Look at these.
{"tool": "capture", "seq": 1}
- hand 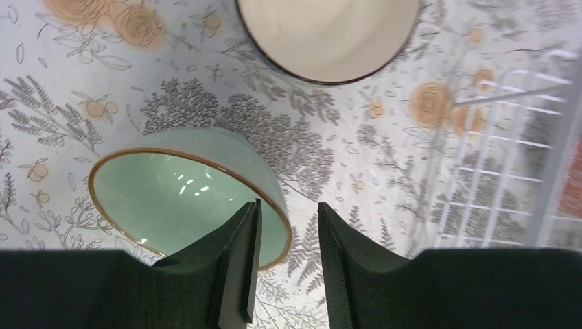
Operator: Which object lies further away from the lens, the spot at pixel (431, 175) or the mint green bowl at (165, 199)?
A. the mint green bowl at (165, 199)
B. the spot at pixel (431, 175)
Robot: B
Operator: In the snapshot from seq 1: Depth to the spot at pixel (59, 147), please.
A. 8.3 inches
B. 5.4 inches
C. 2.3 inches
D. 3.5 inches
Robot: A
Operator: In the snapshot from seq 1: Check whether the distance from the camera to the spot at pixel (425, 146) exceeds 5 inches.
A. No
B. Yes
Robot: B
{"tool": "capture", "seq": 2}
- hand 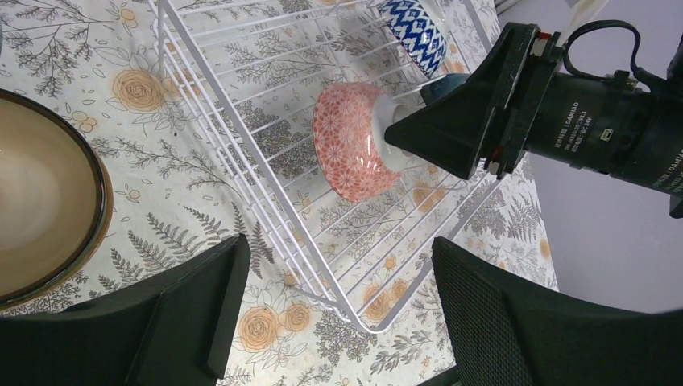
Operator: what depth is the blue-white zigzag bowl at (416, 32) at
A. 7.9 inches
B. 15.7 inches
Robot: B
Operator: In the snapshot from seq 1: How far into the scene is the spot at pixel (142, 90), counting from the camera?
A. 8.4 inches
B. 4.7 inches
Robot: A
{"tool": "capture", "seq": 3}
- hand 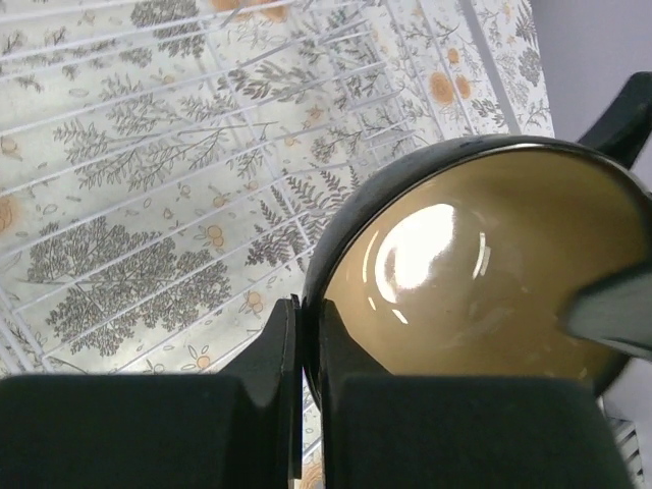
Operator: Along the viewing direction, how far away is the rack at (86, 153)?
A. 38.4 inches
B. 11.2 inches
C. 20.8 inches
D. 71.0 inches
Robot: B
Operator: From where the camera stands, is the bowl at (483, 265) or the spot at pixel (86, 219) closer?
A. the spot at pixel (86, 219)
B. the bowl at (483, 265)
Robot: B
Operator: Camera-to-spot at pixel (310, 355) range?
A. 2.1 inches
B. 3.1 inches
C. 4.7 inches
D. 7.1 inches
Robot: C
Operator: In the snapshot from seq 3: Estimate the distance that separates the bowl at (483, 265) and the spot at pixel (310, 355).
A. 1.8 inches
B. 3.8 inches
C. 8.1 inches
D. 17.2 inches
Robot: B
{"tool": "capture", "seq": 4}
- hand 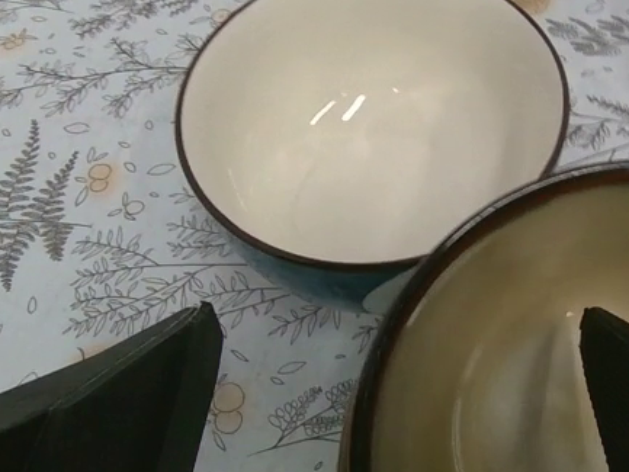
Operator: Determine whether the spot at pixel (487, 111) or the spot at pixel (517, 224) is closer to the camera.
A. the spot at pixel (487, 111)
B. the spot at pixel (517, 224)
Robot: B
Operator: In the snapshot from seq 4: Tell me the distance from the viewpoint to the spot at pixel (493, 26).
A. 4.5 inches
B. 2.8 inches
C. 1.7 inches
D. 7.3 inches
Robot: D
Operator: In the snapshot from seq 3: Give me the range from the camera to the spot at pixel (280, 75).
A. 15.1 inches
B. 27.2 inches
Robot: A
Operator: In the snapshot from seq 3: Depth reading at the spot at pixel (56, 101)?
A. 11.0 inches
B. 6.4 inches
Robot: A
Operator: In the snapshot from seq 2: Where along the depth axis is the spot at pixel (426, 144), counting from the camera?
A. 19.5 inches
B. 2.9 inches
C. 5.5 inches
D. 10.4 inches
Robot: D
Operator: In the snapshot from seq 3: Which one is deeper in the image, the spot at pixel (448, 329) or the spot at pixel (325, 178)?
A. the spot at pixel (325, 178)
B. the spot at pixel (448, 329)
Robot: A
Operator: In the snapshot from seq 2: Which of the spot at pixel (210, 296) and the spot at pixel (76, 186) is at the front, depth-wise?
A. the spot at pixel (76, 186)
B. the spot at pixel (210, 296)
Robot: B
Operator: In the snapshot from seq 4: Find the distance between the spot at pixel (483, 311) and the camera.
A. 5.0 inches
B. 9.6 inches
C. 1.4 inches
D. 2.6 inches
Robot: A
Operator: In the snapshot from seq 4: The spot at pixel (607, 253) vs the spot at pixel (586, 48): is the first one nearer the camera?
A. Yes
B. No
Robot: A
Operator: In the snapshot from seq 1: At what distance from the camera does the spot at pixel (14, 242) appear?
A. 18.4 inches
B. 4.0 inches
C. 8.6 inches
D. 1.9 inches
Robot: C
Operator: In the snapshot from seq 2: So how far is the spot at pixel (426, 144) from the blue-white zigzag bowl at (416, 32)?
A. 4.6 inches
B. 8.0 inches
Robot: B
